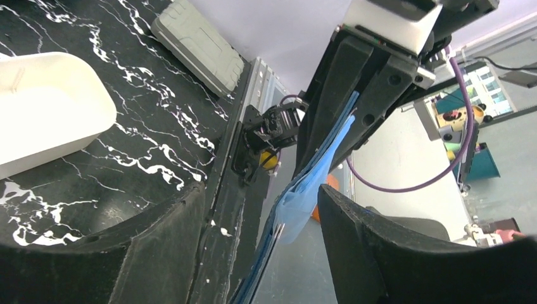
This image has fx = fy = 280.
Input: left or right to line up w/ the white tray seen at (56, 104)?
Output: left
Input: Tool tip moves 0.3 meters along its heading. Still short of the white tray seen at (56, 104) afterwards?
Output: nope
